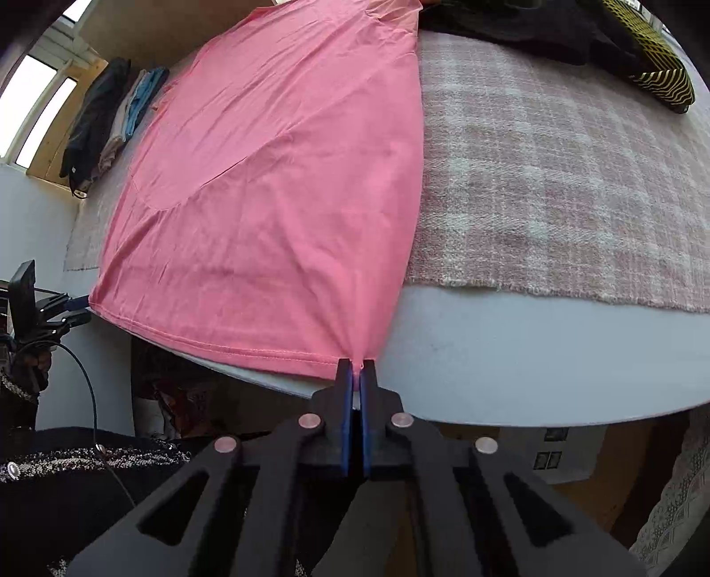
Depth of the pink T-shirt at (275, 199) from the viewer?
about 19 centimetres
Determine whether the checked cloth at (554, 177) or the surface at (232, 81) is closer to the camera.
the checked cloth at (554, 177)
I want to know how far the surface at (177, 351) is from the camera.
about 20 centimetres
